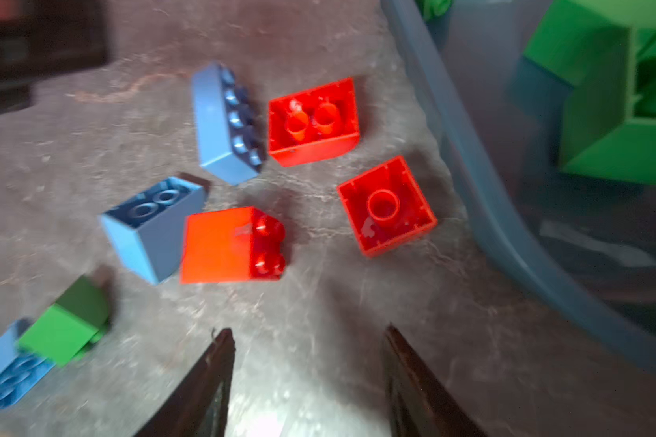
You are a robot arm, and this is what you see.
Operator: From what you can see on screen, is the red lego located at [391, 216] up or down from the green brick located at [70, 326]?
Robot: up
Operator: Could you check whether the gripper is right or left of the red lego located at [391, 216] in this image?
Robot: left
Operator: Which sideways direction, as seen in the image, moves the gripper away from the green brick located at [70, 326]?
Robot: right
Operator: With a forward move of 8 centimetres, do the fingertips end up beyond where they'd be level with the green brick located at [70, 326]? True or false?
Robot: true
